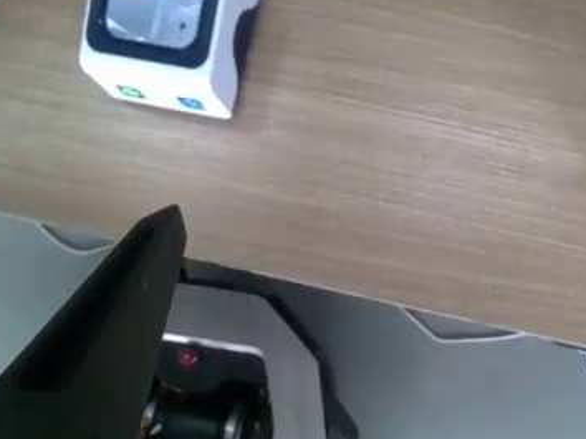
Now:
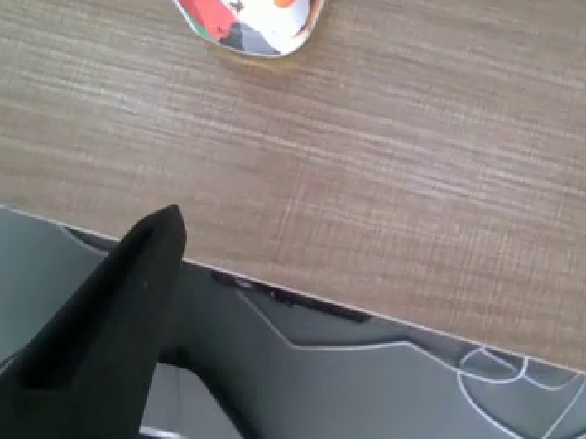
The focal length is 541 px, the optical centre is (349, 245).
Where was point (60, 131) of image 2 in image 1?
[505, 272]
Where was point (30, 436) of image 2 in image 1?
on the gripper
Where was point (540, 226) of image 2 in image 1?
out of view
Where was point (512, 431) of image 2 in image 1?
out of view
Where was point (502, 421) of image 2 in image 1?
out of view
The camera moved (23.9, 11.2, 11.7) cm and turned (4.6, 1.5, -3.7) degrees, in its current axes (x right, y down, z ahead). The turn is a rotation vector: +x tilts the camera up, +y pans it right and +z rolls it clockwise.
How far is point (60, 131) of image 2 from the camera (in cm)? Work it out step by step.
Same point in image 1: (505, 272)
Lens distortion: small
Without the rotation = (505, 272) rotated by (-4.6, -1.5, 3.7) degrees = (487, 325)
Shift in x = 487 - 60 = 427 px
Pixels from centre = 487 - 349 = 138 px
Depth = (focal length × move right - pixels from centre × move ahead) / shift = (541 × 23.9 - 138 × 11.7) / 427 = (12929.9 - 1614.6) / 427 = 11315.3 / 427 = 26.5 cm
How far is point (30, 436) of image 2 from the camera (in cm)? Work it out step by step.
Same point in image 1: it moves with the camera, so can't triangulate
Estimated depth ≈ 6.8 cm
